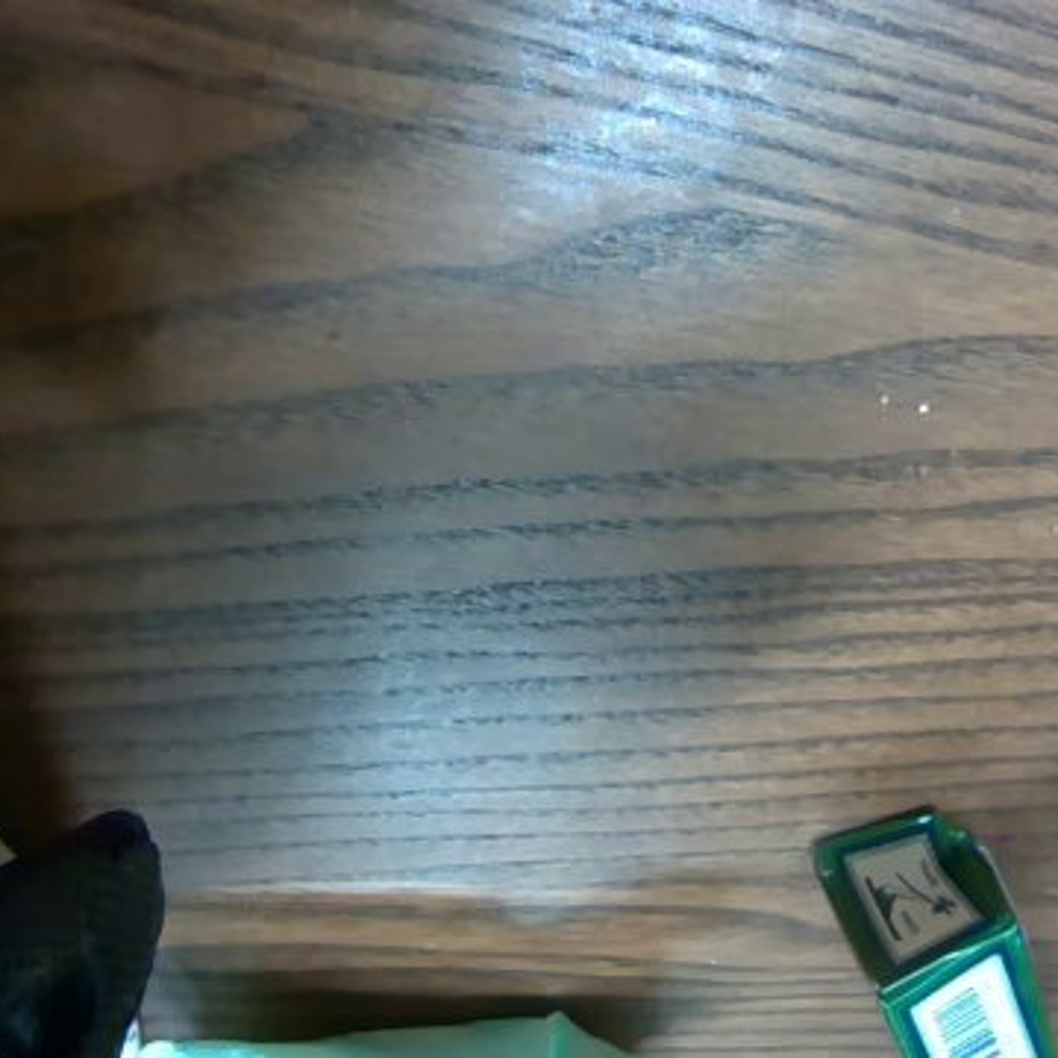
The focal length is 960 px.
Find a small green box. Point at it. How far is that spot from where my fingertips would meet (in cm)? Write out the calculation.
Where the fingertips would meet: pixel (633, 869), depth ~ 9.5 cm
Small green box: pixel (906, 868), depth ~ 17.3 cm
Ahead = object depth - fingertip depth = 17.3 - 9.5 = 7.8 cm
Right of the fingertips ~ 4.9 cm
Down from the fingertips ~ 2.8 cm
Distance = sqrt(ahead**2 + right**2 + down**2) = sqrt(7.8**2 + 4.9**2 + 2.8**2) = 9.6 cm
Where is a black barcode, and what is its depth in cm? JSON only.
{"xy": [956, 1015], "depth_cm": 16.1}
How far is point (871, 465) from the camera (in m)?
0.144
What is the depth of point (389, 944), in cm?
16.9
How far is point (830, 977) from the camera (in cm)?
20.0
